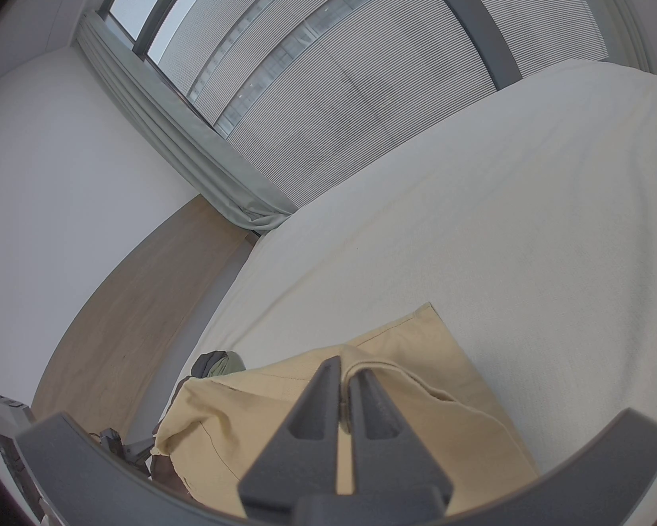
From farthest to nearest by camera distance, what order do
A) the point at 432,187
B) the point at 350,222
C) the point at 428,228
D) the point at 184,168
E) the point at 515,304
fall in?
the point at 184,168
the point at 350,222
the point at 432,187
the point at 428,228
the point at 515,304

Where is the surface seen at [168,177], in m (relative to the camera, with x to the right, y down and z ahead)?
(-0.967, -0.492, 0.999)

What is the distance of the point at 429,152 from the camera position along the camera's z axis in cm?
52.5

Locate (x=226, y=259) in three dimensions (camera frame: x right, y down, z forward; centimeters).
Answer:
(-56.5, -1.7, 108.7)

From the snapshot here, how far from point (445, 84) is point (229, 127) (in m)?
1.146

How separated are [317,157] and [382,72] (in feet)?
1.766

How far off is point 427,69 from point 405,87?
0.137 meters

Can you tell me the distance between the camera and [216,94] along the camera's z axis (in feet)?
2.815

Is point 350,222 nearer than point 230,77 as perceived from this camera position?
Yes

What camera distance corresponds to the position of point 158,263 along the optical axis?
81.4 cm

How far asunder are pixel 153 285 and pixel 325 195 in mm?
913

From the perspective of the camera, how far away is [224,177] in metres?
1.022

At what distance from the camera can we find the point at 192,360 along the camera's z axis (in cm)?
64.6

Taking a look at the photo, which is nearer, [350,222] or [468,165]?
[468,165]

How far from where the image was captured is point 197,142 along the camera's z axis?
0.881 m

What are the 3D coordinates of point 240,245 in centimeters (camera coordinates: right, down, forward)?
(-53.1, -10.3, 119.8)

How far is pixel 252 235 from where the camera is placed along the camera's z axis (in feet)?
4.212

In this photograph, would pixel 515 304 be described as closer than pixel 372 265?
Yes

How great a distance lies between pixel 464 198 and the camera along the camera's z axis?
0.299 meters

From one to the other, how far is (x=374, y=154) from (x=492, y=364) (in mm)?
1047

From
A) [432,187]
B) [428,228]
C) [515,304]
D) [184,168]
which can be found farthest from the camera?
[184,168]

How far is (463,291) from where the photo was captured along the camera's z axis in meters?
0.207

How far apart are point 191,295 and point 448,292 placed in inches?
40.93
